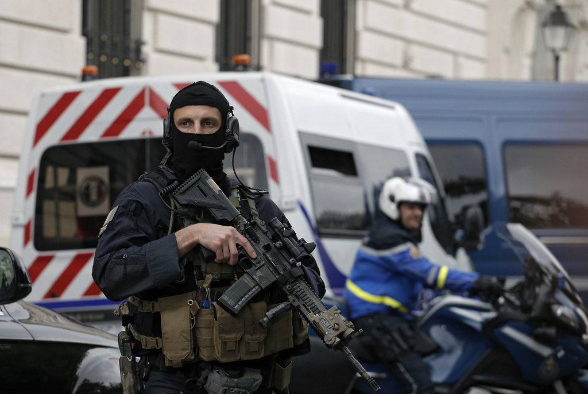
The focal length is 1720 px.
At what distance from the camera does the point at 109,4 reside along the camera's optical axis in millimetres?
22203

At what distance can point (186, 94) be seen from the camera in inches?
207

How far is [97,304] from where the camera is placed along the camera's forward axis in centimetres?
1113

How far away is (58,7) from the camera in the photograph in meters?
20.1

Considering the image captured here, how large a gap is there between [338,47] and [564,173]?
12923 mm

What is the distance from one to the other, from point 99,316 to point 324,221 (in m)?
1.60

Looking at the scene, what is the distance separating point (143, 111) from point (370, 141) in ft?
6.55

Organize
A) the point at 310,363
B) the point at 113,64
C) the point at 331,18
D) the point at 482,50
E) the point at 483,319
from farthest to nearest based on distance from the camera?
the point at 482,50 → the point at 331,18 → the point at 113,64 → the point at 483,319 → the point at 310,363

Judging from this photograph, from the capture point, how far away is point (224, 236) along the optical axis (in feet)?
16.0

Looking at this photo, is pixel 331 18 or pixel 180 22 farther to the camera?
pixel 331 18

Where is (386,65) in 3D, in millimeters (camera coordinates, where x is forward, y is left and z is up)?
(30656, -1650, 2334)

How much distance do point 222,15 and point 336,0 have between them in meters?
4.42

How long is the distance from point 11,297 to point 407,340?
4.27 m

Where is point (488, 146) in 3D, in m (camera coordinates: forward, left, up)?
(16.66, -1.88, 0.49)

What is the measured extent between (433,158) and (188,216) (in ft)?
37.9

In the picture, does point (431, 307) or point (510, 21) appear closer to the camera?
point (431, 307)

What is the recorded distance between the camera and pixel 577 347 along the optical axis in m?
9.79

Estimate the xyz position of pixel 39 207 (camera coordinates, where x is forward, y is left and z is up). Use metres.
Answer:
(11.63, 1.72, -0.07)

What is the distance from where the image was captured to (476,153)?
54.7 ft

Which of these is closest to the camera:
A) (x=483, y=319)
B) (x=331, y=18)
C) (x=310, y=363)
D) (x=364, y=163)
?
(x=310, y=363)

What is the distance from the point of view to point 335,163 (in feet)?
38.4

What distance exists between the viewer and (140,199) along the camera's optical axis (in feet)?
16.8

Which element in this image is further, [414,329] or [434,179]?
[434,179]
